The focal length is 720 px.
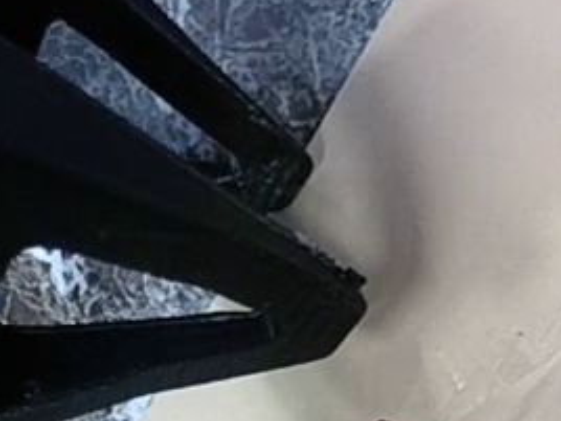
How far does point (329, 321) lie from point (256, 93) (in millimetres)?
66

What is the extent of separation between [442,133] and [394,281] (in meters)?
0.03

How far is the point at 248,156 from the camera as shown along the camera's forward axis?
0.453 ft

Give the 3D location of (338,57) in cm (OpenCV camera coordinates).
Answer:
(1.3, -3.3, 15.3)

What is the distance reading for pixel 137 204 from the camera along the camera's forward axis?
0.258 feet

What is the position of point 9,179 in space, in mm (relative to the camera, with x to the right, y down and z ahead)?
(-26, -3, 67)

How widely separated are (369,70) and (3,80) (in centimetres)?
9.3

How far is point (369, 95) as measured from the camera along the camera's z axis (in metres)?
0.15

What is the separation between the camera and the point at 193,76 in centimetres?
12.4

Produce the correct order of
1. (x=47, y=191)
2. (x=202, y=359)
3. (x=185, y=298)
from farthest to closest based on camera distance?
(x=185, y=298) > (x=202, y=359) > (x=47, y=191)

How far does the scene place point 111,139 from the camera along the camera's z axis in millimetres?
81

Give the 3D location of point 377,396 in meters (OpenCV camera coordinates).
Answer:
(0.019, 0.036, 0.134)

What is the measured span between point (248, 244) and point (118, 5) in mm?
49

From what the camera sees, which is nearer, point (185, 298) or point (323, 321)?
point (323, 321)

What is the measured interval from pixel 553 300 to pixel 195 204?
0.232 feet

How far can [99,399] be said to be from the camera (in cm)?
10.6

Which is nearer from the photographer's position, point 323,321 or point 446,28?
point 323,321

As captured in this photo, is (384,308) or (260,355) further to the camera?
(384,308)

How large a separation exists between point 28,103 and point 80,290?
0.11m

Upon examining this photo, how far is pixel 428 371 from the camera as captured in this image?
13.0cm

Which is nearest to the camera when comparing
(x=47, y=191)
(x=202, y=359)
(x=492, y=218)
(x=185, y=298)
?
(x=47, y=191)

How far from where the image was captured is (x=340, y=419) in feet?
0.45

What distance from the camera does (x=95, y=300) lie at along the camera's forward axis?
0.575ft
